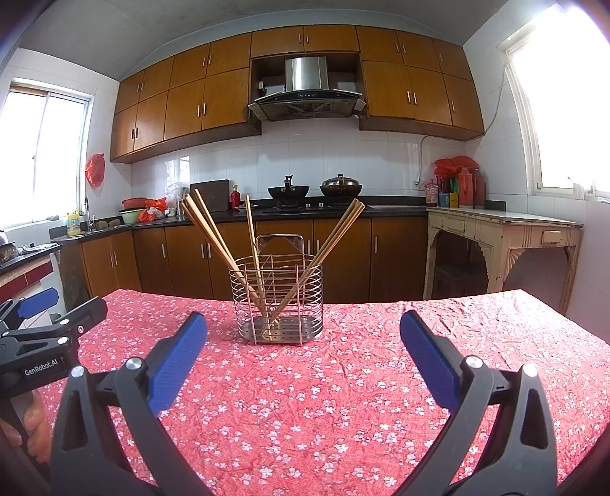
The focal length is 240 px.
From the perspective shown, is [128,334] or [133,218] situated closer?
[128,334]

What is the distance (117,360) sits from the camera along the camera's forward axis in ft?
0.864

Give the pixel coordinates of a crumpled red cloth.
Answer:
(343, 401)

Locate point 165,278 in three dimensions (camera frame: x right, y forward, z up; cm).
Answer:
(-113.0, 166.2, -24.3)

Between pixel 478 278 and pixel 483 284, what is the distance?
0.204 feet

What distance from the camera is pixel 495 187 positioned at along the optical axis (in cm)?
144.7

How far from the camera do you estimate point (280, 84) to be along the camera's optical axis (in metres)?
1.810

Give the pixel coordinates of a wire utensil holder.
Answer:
[276, 301]

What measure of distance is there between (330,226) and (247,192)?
96.0cm

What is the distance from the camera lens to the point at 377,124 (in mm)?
1689

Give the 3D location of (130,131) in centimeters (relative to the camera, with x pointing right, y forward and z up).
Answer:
(-172.5, 162.6, 116.9)

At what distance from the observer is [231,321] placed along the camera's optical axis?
17.20 inches

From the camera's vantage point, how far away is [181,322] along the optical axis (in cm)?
42.0

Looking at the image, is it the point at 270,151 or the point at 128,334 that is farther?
the point at 270,151

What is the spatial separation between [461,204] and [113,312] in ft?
7.280

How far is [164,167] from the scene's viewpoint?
206.6 centimetres

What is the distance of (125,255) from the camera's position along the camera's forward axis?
1.521 metres

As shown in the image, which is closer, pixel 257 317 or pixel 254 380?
pixel 254 380

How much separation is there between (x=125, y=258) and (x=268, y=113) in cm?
168.7
